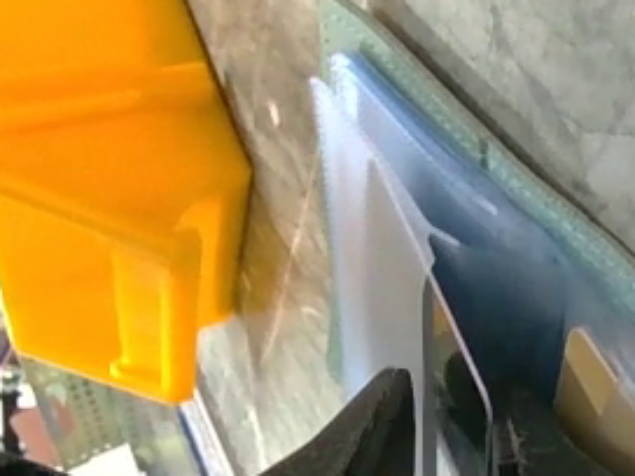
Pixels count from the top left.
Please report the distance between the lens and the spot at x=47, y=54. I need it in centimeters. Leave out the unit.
29.5
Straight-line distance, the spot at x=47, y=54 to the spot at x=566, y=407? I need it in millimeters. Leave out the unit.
218
